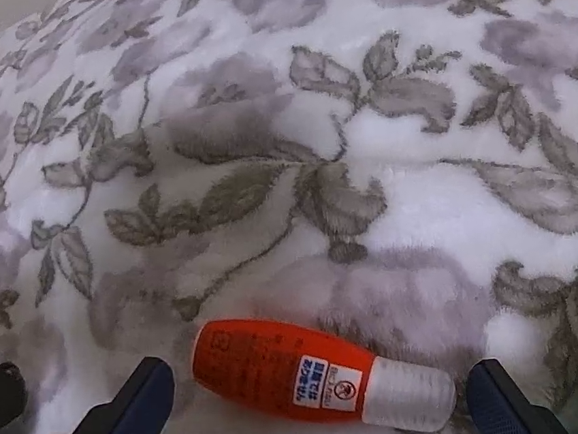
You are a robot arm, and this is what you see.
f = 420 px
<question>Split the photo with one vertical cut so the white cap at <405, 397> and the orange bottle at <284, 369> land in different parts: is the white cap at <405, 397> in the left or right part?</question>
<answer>Right</answer>
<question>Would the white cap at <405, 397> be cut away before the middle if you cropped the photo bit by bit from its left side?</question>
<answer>No</answer>
